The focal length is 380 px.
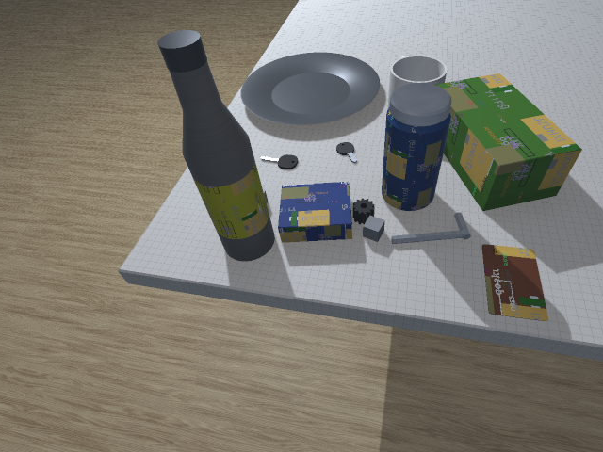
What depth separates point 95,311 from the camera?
128.4 cm

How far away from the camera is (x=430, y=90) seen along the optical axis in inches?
14.57

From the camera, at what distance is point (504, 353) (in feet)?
3.365

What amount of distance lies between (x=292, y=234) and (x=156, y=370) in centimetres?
90.5

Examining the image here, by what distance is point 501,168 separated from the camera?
1.265 feet

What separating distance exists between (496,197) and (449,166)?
0.297ft

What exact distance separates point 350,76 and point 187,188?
1.140 ft

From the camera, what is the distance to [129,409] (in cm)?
106.3

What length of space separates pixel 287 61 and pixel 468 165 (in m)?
0.413

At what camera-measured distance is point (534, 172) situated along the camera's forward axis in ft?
1.312

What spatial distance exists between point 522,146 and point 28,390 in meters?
1.375

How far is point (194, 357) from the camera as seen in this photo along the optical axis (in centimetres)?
113.6

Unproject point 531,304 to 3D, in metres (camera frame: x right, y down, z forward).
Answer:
(0.225, 0.076, 0.353)

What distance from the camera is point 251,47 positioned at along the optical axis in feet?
8.108

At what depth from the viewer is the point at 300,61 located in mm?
701

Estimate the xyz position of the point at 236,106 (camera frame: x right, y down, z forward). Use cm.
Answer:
(-10.9, -20.1, 64.4)

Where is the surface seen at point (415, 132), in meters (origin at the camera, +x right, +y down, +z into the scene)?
(0.111, -0.091, 0.360)

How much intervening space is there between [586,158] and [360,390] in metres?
0.790
